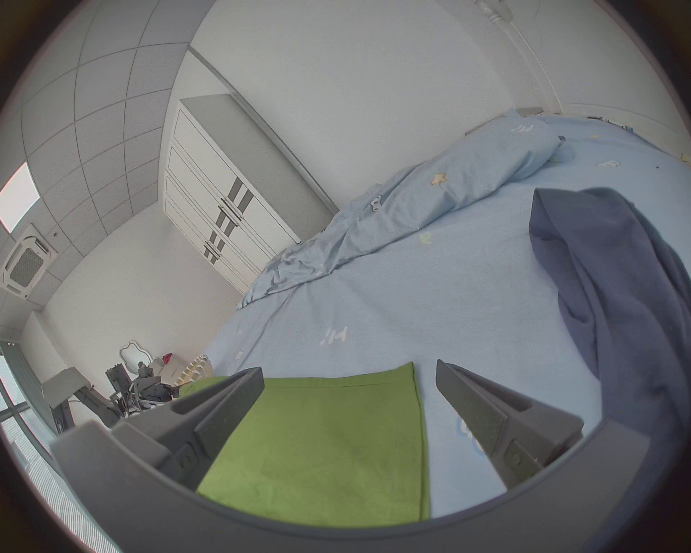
What is the Euclidean distance between pixel (263, 342) and pixel (224, 259)?
(A) 1.01 m (B) 1.85 m
B
What is the Euclidean distance between pixel (495, 314) and pixel (441, 219)?
(A) 0.14 m (B) 0.24 m
B
What is the Euclidean distance between pixel (237, 273) and pixel (362, 408)?
(A) 4.36 m (B) 2.19 m
B
